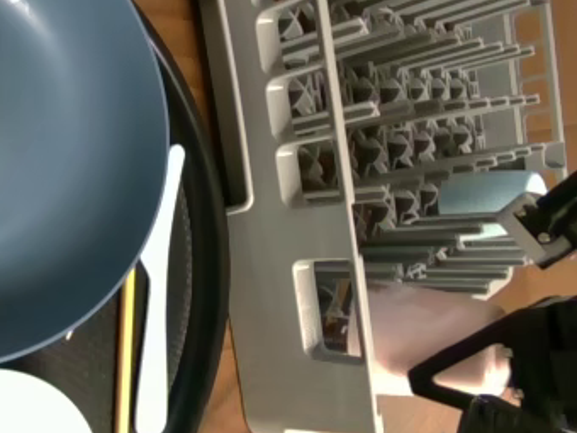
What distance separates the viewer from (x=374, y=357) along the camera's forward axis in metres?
0.33

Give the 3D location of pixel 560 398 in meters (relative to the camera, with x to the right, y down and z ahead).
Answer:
(0.131, 0.089, 0.289)

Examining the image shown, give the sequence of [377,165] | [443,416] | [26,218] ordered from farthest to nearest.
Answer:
[443,416] > [377,165] > [26,218]

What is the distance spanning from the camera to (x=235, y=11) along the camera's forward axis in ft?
1.09

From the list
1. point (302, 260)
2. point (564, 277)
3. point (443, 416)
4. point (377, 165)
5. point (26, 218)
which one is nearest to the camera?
point (26, 218)

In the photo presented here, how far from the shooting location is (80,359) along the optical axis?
0.917 ft

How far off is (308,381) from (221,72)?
0.20 meters

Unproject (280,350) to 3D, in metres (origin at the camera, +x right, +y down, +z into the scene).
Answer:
(-0.006, 0.086, 0.357)

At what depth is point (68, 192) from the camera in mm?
271

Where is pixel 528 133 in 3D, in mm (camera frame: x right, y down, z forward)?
(286, -100, 721)

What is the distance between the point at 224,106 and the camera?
1.161ft

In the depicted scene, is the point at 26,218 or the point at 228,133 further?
the point at 228,133

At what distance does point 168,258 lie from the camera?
1.088ft

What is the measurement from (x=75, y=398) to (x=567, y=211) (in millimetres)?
282

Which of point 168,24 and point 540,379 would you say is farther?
point 168,24

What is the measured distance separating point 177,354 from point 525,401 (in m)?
0.19

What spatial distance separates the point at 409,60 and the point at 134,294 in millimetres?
379

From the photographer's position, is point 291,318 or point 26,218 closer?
point 26,218

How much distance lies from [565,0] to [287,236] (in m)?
0.69

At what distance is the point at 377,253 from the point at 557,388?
0.21 metres

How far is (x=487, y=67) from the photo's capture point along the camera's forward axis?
710 mm

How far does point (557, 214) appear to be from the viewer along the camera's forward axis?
12.75 inches

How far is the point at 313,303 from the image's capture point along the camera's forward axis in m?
0.35
